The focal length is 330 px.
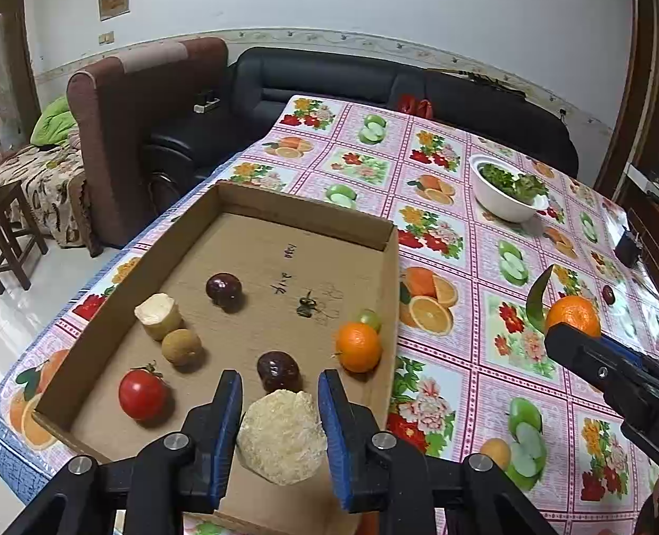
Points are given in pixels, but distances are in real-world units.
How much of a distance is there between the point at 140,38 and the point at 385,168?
7.212 feet

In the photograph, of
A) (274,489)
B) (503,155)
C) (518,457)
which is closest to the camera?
(274,489)

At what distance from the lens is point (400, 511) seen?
0.174ft

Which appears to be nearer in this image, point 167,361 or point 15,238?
point 167,361

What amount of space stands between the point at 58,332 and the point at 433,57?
1.855 m

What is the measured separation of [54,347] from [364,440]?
0.267 metres

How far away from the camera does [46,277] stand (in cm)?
120.0

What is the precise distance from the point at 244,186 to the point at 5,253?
1523 millimetres

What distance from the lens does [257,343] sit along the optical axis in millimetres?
238

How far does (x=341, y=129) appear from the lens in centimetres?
56.5

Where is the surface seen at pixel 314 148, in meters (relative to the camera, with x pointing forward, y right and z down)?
(0.530, -0.020, -0.203)

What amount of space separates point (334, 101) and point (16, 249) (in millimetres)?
1868

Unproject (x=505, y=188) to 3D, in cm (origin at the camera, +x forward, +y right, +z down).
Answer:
(43.8, 27.3, -12.4)

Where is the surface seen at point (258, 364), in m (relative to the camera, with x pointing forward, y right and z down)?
(0.205, -0.046, 0.064)

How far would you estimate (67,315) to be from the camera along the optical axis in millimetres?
223

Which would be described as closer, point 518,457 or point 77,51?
point 518,457

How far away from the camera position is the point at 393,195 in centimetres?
45.4

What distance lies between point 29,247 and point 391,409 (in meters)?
1.879

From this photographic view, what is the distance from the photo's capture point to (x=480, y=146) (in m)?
0.573

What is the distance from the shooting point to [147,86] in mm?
1072

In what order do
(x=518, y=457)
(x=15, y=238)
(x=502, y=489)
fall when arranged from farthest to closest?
(x=15, y=238)
(x=518, y=457)
(x=502, y=489)

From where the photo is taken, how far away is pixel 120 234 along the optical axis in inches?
51.31

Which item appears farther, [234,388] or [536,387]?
[536,387]
